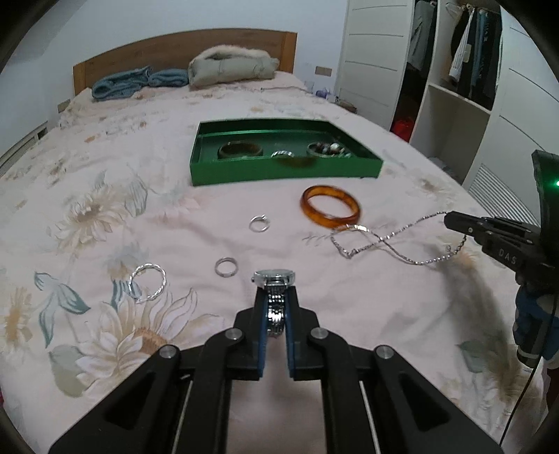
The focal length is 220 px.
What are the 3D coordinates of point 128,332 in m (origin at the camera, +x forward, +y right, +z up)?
(0.122, -0.114, -0.074)

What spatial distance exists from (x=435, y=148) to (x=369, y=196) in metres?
1.594

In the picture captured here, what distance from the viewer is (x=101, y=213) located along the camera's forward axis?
0.677 feet

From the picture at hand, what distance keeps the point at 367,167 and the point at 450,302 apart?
0.240m

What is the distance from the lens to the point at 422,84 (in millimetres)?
937

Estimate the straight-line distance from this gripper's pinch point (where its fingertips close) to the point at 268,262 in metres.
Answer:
0.062

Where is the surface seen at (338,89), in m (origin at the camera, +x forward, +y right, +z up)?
(1.648, 0.581, 1.394)

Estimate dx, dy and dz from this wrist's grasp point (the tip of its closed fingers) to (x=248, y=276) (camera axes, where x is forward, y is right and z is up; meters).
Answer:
(0.048, -0.024, 0.000)

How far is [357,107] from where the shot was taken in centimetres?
150.1

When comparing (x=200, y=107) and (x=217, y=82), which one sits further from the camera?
(x=217, y=82)

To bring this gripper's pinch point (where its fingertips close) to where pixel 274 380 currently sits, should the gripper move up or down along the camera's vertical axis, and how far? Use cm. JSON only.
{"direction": "down", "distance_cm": 6.1}

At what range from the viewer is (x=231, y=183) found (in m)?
0.273

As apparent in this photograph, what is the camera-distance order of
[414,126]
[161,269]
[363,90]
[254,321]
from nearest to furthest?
[254,321], [161,269], [414,126], [363,90]

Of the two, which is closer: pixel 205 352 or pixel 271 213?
pixel 205 352

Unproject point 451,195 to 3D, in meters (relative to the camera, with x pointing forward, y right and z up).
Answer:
(0.332, 0.362, 0.084)

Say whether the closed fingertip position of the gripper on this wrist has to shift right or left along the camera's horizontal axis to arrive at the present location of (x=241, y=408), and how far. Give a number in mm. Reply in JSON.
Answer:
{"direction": "left", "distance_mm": 23}

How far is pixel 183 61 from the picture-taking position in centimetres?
109.3

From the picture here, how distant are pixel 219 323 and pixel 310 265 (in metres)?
0.095

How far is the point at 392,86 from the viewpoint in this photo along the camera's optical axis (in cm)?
107.3

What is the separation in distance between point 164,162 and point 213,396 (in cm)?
35.3

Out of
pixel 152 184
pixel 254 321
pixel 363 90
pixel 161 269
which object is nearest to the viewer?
pixel 254 321

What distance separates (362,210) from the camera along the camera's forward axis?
0.261m

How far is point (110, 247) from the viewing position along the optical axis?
175mm

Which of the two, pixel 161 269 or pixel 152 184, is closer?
pixel 161 269

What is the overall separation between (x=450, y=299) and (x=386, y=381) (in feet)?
0.648

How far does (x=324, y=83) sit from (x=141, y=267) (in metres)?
2.124

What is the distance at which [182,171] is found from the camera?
0.284 m
